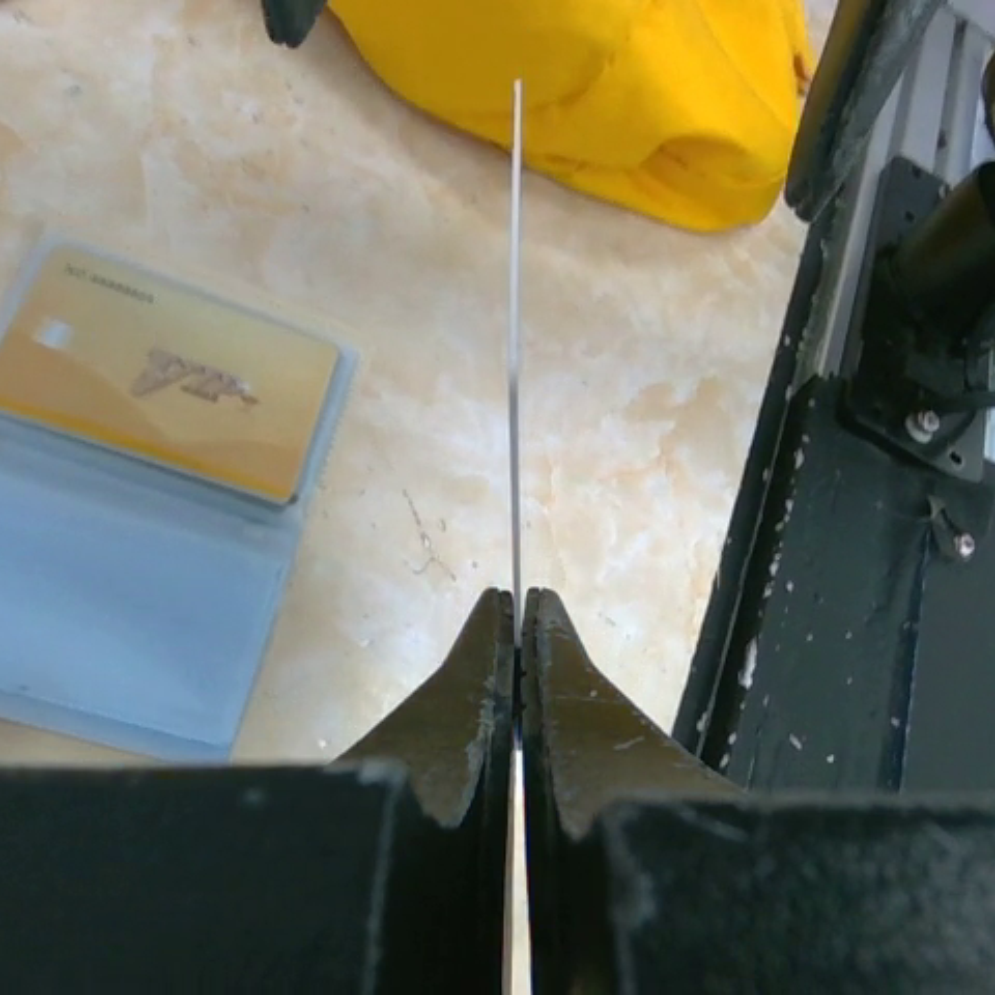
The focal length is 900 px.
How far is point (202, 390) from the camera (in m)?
0.256
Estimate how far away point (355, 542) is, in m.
0.267
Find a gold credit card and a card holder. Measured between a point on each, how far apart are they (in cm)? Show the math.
Gold credit card: pixel (156, 390), depth ≈ 25.0 cm
Card holder: pixel (42, 591), depth ≈ 21.8 cm
Gap across the image ≈ 5.5 cm
Depth gap = 25.0 − 21.8 = 3.2 cm
Straight-line distance = √(gap across the image² + depth gap²) = √(5.5² + 3.2²) = 6.4 cm
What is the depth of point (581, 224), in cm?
36.9
